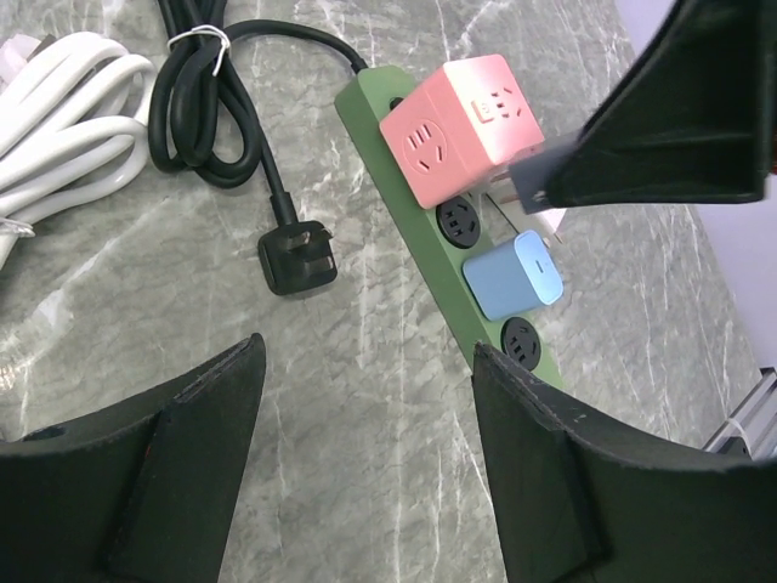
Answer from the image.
Q1. In the camera's frame, with x right, y down, z forward, what is the (x, y, z) position of the black plug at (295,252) in millimetres?
A1. (-47, -22, 243)

Q2. How many millimetres is the blue charger from the camera along each axis? The axes are x right, y down, z forward; give signed x, y, z.
A2. (72, -8, 268)

Q3. With axes x right, y down, z forward, give the vector in millimetres that goes from the camera to the pink cube adapter.
A3. (40, -88, 241)

